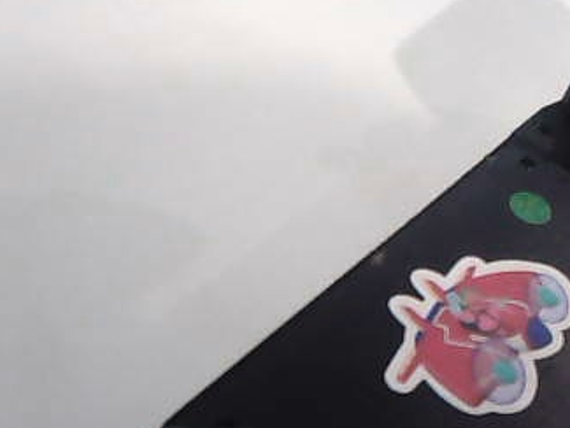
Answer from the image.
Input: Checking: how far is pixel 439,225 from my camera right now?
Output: about 180 mm
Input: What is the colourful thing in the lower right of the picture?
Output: It is a cartoon-style sticker, mostly red, with a white border.
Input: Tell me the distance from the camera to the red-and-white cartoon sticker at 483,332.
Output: about 164 mm
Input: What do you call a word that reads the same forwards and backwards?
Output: It is called a palindrome.
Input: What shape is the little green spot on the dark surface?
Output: It is a small oval.
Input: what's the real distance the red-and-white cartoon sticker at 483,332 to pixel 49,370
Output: about 90 mm
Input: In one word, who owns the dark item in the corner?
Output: Unknown
